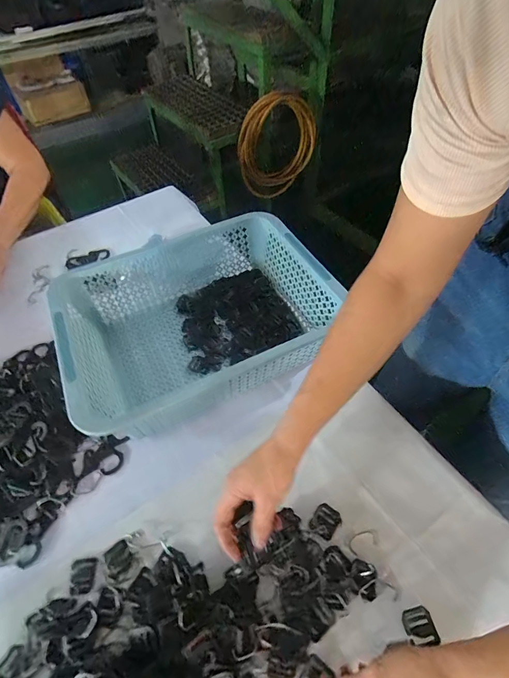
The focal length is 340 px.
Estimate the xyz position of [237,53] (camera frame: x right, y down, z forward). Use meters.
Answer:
(-0.097, -1.656, 1.997)

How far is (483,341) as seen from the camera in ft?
1.58

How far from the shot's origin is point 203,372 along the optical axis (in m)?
0.56

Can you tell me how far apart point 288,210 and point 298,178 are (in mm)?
162

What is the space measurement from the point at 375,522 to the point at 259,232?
49.3 centimetres

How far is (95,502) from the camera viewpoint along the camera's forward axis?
452mm

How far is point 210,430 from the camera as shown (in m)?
0.50

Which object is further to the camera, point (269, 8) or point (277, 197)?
point (277, 197)

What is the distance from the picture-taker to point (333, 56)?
143.8 centimetres

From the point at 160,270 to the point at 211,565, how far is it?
0.45 metres

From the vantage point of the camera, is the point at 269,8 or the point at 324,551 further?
the point at 269,8

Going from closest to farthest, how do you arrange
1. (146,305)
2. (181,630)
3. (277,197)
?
(181,630) < (146,305) < (277,197)

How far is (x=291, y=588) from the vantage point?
38.4 cm

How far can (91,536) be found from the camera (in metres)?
0.43

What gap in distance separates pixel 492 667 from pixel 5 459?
55.7 centimetres

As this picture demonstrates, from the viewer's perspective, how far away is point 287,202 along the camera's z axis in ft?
5.75

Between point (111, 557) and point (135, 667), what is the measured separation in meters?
0.11

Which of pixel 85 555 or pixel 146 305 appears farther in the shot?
pixel 146 305

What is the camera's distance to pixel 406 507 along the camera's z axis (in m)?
0.44

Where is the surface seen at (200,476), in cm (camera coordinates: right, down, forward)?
(-7.3, 18.6, 46.5)

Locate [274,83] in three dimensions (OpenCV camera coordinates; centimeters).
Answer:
(8.0, -103.4, 139.3)

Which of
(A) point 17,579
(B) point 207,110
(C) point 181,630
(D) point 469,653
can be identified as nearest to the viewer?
(D) point 469,653

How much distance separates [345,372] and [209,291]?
1.228ft
